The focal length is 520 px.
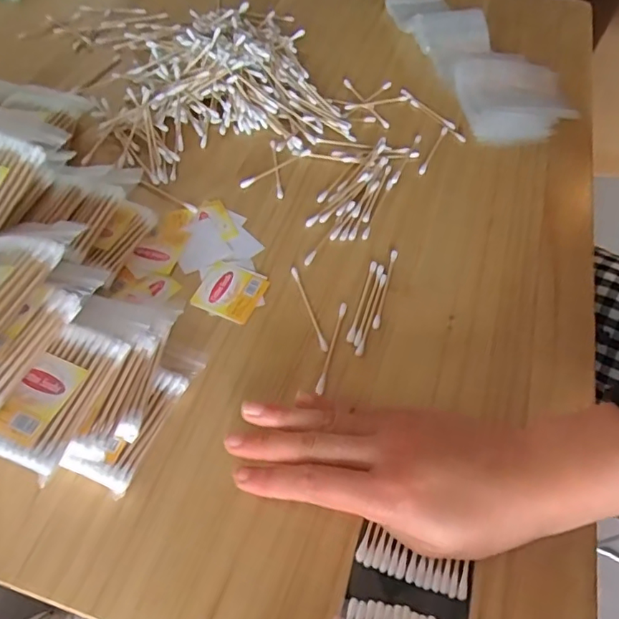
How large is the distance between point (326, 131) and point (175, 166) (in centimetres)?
13.9

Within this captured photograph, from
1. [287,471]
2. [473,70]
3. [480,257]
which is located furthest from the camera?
[473,70]

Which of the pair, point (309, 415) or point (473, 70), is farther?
point (473, 70)

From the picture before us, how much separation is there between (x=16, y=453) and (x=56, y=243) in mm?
104

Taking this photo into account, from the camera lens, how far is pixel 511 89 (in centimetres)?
52.2

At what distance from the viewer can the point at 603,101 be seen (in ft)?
3.54

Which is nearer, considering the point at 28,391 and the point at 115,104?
the point at 28,391

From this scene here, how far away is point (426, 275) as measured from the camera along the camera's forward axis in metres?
0.39

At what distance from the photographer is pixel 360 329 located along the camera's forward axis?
0.35 metres

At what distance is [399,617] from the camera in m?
0.26

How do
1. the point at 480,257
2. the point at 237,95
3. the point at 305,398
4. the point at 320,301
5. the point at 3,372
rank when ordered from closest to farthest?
the point at 3,372 → the point at 305,398 → the point at 320,301 → the point at 480,257 → the point at 237,95

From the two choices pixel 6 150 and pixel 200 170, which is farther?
pixel 200 170

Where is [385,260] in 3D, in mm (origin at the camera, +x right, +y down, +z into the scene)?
(57, -37, 391)

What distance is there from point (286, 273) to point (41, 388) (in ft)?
0.60

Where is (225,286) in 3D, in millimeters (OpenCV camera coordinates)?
(-59, -16, 369)

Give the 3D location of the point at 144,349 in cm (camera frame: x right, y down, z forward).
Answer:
(-9.1, 2.2, 28.6)

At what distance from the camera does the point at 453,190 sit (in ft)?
1.48

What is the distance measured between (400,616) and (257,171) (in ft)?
1.11

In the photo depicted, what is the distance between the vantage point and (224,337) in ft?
1.14

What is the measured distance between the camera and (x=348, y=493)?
0.26 m

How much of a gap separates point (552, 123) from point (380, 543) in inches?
16.62

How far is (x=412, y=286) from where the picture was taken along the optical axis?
1.242ft

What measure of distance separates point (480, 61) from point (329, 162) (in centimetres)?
21.8
